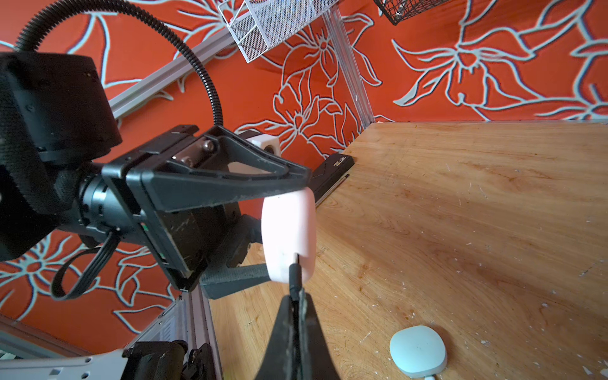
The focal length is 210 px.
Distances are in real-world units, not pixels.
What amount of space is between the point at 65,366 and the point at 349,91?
2.748 feet

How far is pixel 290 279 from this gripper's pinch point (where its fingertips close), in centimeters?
1.2

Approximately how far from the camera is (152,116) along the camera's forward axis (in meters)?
0.48

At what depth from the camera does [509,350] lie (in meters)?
0.23

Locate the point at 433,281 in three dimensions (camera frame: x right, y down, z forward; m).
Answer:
(0.197, 0.130, 0.307)

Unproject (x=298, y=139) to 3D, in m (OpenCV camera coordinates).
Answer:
(0.003, -0.138, 0.688)

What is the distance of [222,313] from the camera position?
0.46m

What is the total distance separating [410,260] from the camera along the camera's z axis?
345mm

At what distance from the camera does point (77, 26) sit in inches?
15.84

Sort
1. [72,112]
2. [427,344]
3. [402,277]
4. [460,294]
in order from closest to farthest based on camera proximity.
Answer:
[72,112]
[427,344]
[460,294]
[402,277]

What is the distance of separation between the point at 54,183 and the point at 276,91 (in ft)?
1.81

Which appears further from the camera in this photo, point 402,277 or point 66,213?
point 402,277

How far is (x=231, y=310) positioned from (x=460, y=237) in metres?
0.45

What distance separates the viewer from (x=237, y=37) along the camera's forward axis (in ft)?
1.63

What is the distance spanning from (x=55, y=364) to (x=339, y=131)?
0.77m

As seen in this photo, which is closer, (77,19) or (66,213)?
(66,213)

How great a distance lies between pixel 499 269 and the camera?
27.9 centimetres

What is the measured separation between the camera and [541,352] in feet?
0.70

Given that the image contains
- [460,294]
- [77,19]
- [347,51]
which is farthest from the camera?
[347,51]

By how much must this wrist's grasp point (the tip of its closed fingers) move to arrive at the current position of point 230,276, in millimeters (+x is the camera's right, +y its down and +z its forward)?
(-48, 9, 55)

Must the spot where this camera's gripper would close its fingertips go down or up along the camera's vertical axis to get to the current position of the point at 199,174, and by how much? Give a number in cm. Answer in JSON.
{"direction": "up", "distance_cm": 5.6}

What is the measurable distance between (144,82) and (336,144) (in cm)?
57.0

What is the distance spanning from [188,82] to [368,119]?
0.59 meters

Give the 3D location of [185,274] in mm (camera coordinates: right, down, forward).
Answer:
(-75, 56, 142)

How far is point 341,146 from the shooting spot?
78.5 cm

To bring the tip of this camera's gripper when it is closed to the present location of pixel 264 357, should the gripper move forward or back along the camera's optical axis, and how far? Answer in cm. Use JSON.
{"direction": "back", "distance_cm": 3.1}

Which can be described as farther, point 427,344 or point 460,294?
point 460,294
